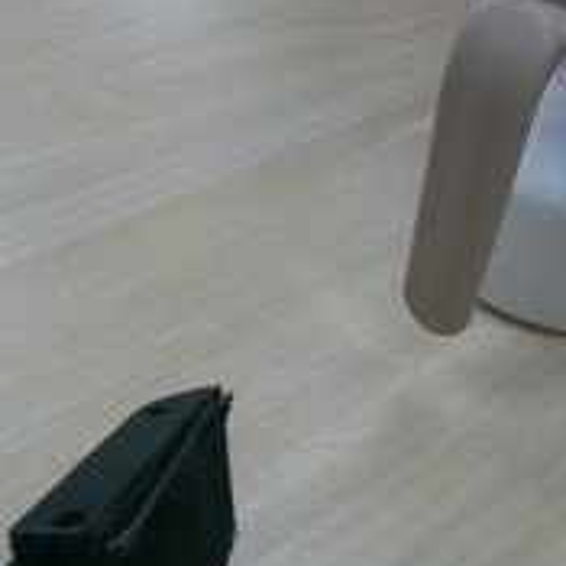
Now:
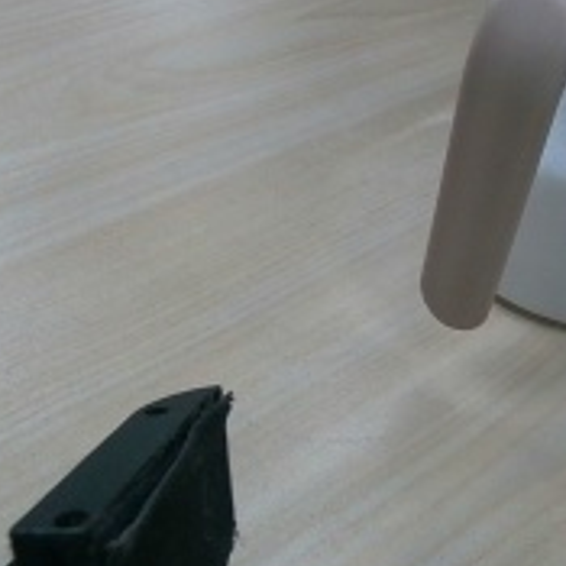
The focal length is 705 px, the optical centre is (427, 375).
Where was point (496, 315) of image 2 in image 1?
[479, 321]
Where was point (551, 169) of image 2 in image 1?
[528, 179]
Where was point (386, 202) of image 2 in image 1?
[371, 208]
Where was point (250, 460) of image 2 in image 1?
[235, 466]
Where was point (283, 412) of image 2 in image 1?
[267, 418]
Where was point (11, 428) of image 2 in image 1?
out of view
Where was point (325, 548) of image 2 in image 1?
[309, 553]
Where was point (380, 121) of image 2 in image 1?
[365, 127]
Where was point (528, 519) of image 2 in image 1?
[512, 522]
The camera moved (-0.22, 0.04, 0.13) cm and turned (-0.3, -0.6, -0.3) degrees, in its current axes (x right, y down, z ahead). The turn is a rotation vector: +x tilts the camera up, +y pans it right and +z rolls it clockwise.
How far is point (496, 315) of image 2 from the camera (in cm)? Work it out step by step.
Match in image 1: (479, 321)
Lens distortion: small
Corrected for the turn = (479, 321) rotated by (0.3, 0.6, 0.3) degrees = (487, 318)
Shift in x = 487 - 496 = -9 px, too small to triangulate
Depth ~ 19.3 cm
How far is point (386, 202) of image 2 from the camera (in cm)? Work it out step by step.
Match in image 1: (371, 208)
Lens distortion: small
Corrected for the turn = (371, 208) rotated by (0.3, 0.6, 0.3) degrees = (379, 204)
Shift in x = 379 - 386 = -7 px, too small to triangulate
Depth ~ 21.8 cm
